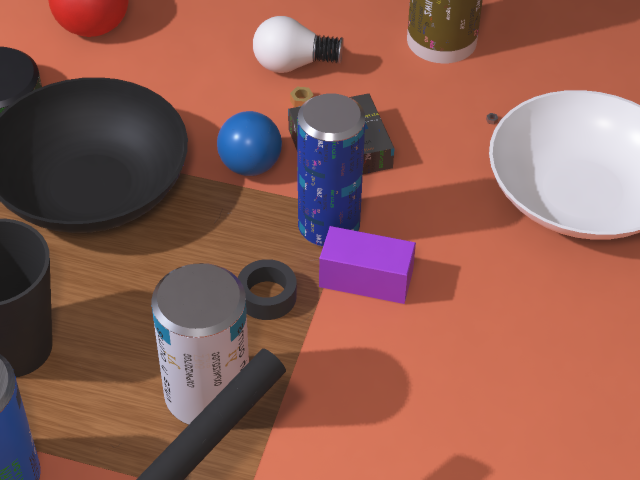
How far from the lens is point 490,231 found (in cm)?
113.2

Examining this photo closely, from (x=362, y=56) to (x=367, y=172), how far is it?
0.157m

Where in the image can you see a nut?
(299, 94)

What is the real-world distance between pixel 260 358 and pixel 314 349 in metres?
0.186

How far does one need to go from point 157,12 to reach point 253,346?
0.424m

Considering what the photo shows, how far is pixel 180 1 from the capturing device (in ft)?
4.358

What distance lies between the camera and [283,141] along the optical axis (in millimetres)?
1200

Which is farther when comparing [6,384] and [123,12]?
[123,12]

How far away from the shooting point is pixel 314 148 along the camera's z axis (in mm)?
1028

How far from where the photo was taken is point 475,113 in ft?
4.025

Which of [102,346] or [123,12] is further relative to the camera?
[123,12]

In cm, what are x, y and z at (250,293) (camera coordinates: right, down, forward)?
(-5.6, 4.3, 106.0)

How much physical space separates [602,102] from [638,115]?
0.034m

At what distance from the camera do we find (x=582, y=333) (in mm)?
1061

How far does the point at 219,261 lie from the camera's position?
43.54 inches

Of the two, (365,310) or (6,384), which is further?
(365,310)

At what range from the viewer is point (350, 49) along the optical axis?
128.4cm

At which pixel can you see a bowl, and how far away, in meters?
[572, 162], 1.181 meters

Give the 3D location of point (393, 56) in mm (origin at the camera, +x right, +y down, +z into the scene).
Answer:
(71, -177, 1278)
